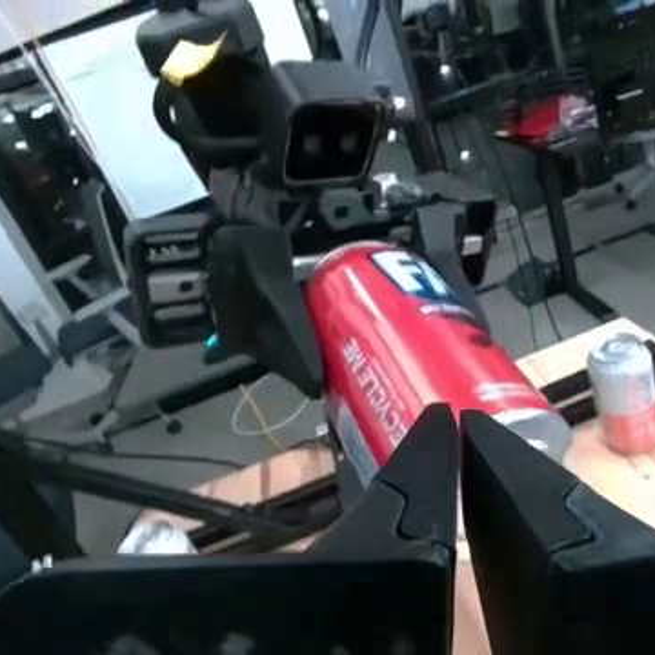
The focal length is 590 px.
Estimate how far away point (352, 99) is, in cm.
26.0
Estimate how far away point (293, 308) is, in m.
0.227
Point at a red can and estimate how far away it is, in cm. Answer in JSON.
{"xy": [412, 355], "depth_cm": 19.0}
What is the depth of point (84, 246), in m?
3.203
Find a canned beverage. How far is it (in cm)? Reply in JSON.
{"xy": [623, 375], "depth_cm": 59.8}
